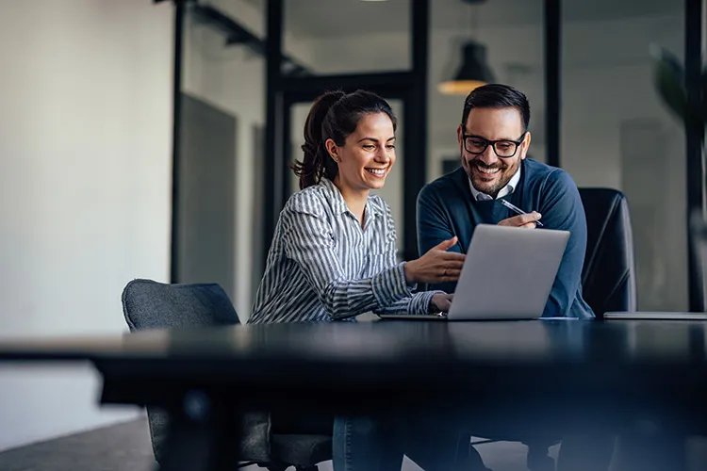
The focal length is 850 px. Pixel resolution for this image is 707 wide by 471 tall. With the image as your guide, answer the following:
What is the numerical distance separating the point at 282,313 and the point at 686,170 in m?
3.23

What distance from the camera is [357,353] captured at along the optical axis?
2.29ft

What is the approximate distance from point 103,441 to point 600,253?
2.72m

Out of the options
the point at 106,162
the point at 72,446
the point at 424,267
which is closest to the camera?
the point at 424,267

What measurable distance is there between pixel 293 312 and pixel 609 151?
3.14 m

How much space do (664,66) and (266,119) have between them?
13.7 feet

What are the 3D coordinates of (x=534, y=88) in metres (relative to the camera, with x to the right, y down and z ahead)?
(1.01, -0.82, 4.75)

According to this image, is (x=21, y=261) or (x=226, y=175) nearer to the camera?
(x=21, y=261)

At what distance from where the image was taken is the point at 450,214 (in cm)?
222

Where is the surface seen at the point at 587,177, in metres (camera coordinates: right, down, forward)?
(1.27, -0.31, 4.61)

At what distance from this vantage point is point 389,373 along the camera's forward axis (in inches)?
24.8

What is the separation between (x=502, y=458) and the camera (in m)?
3.57

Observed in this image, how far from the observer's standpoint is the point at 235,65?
5.31 m

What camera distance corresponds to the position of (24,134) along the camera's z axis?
13.1 ft

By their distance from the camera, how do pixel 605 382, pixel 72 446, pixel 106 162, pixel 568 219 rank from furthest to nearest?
1. pixel 106 162
2. pixel 72 446
3. pixel 568 219
4. pixel 605 382

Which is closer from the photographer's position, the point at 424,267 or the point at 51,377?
the point at 424,267

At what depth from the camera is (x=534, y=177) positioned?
224cm

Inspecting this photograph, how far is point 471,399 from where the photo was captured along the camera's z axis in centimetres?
64

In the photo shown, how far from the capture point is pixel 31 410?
3.98m

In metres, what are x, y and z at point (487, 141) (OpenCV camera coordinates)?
(0.35, -0.24, 2.20)

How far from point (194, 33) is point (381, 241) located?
3739 mm

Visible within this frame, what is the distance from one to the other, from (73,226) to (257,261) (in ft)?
4.10

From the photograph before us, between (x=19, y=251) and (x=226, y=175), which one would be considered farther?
(x=226, y=175)
